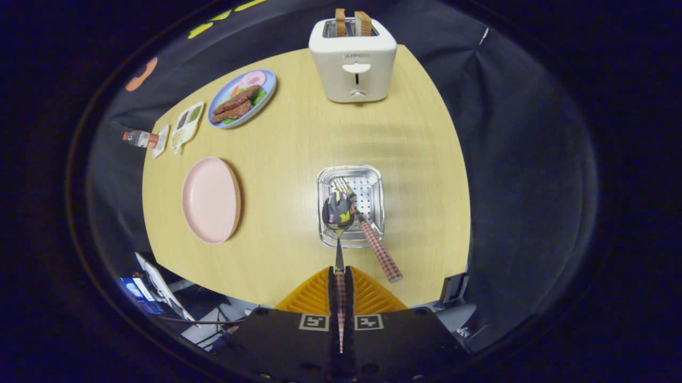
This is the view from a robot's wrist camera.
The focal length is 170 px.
- Where along the depth axis is the pink plate near x=211, y=199, counting from the camera? A rough figure will do. Don't use digits.
- Twelve inches
- What is the distance between the camera and the spot at x=261, y=267? A rough figure will do. Don't use digits.
- Twelve inches
- what depth is the wooden table near x=298, y=133 at
A rough figure will do. Don't use digits.
- Twelve inches
- camera to the cutlery holder near x=326, y=178 distance pls
A rough figure will do. Don't use digits.
- Twelve inches
- Estimate, in the real 3D scene, the distance from the wooden table near x=298, y=133 to the pink plate near x=211, y=199. A rough figure will do. Don't use digits.
- Eleven inches
